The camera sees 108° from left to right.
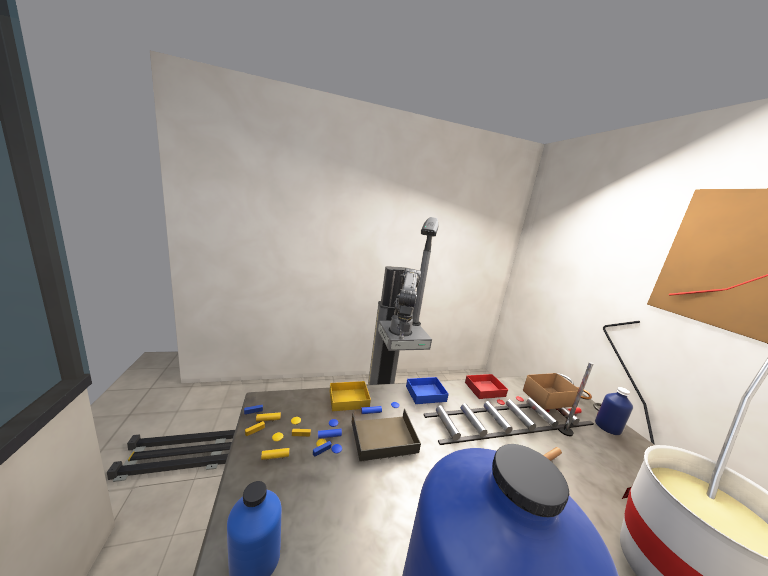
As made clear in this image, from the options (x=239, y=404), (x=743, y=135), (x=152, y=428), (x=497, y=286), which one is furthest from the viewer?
(x=497, y=286)

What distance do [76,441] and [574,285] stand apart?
3.071 metres

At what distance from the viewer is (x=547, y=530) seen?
0.394m

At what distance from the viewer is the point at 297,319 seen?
2.513 metres

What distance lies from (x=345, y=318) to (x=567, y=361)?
192.5 cm

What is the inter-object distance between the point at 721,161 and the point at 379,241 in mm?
2110

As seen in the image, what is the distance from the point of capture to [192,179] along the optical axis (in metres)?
1.991

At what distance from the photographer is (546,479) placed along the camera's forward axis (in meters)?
0.414

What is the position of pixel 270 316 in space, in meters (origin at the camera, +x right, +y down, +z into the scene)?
(-0.990, 0.249, 2.441)

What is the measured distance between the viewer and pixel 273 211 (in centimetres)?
219.1

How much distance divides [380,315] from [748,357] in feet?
6.341

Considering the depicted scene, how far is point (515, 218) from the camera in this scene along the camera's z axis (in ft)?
9.113

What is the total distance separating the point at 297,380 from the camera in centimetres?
265.9

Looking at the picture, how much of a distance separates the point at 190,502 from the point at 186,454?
337mm

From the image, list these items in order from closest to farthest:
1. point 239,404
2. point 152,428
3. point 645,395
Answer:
point 645,395, point 152,428, point 239,404

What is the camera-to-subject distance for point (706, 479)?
778 millimetres

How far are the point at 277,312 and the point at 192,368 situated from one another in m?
0.860

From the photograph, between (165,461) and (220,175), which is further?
(220,175)

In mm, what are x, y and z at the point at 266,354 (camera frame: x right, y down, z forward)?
(-1066, 604, 2539)

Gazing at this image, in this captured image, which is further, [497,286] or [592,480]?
[497,286]

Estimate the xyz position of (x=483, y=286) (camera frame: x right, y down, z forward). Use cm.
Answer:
(104.2, -1.6, 293.0)

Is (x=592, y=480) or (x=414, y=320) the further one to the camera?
(x=414, y=320)

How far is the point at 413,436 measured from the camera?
1051mm
